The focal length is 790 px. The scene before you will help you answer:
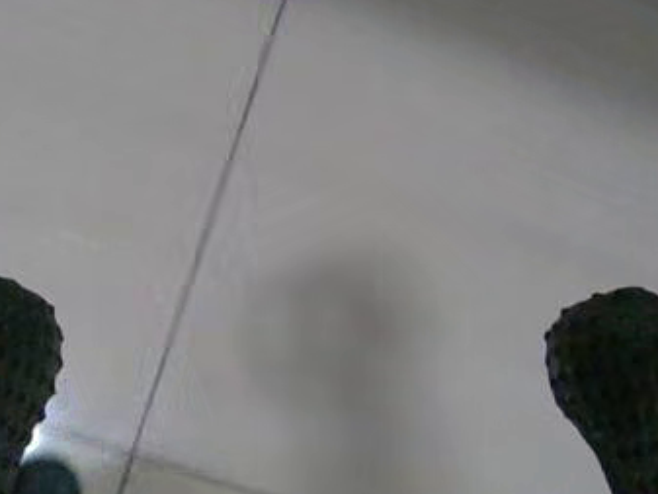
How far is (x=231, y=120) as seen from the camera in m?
0.648

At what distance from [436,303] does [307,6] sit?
0.921 ft

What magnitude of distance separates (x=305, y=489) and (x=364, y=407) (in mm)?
80

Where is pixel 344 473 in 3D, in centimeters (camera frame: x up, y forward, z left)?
(-18.0, 62.7, -1.1)

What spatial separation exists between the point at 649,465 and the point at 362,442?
56.4 cm

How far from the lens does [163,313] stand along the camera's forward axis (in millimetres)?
607

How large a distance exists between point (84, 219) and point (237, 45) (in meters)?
0.197

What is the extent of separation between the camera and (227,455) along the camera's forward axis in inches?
23.78

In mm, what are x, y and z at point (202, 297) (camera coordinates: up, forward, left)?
(-40, 617, 102)

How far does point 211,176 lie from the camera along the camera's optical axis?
634mm

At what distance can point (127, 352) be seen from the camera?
596mm

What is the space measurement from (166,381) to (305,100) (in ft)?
0.859

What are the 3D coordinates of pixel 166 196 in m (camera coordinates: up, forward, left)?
(0.041, 0.623, 0.132)

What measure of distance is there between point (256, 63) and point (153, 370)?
27.0 cm

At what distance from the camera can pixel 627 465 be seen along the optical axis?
90 millimetres

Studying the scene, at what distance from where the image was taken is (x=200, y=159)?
635 mm

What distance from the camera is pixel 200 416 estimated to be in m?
0.603

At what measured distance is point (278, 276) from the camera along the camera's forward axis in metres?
0.635
